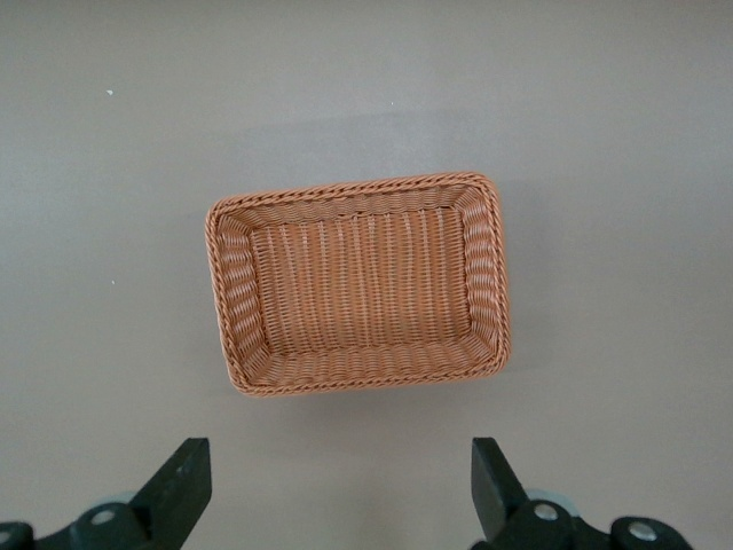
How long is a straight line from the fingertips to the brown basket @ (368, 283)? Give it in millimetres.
around 419mm

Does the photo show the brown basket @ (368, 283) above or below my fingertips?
above

